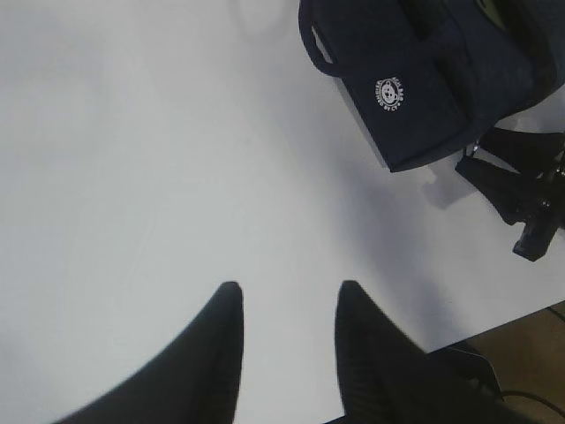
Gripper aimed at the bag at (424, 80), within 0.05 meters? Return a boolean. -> false
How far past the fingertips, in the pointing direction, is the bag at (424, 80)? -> about 28.3 centimeters
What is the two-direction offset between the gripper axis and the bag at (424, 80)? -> 11.6 centimeters right and 3.5 centimeters up
